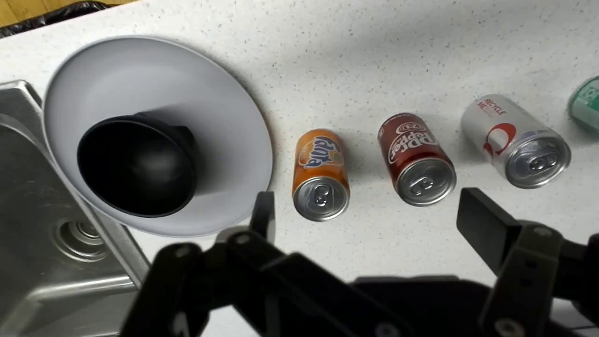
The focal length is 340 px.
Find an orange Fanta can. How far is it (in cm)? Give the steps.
Pixel: (320, 171)
Edges: (293, 175), (346, 175)
Size in the image = 346 − 293 = 53 px
Actual size ≈ 5.2 cm
Depth = focal length × actual size / size in the image = 340 × 5.2 / 53 = 33.4 cm
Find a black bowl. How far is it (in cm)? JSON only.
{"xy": [136, 166], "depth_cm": 39.7}
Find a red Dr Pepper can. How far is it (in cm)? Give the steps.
Pixel: (413, 152)
Edges: (390, 176), (438, 143)
Size in the image = √((438 − 390)² + (176 − 143)²) = 58 px
Actual size ≈ 5.5 cm
Depth = focal length × actual size / size in the image = 340 × 5.5 / 58 = 32.2 cm
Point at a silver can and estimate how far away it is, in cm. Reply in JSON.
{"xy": [512, 139], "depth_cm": 30.0}
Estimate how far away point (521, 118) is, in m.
0.313
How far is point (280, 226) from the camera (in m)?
0.479
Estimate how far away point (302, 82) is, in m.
0.374
